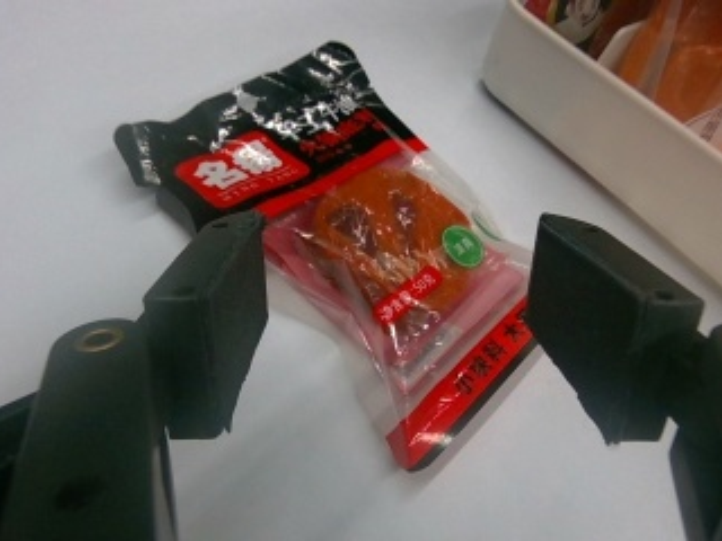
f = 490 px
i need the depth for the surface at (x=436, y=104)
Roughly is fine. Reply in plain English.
The depth is 252 millimetres.

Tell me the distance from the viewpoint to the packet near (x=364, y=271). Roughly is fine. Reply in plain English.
About 157 millimetres from the camera.

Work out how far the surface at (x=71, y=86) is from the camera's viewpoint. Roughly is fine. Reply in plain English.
It's about 201 millimetres away.

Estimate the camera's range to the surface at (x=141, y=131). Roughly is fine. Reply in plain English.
About 175 millimetres from the camera.

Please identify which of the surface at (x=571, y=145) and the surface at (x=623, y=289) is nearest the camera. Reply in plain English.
Going with the surface at (x=623, y=289).

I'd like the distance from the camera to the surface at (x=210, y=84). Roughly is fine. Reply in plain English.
I'd say 221 millimetres.

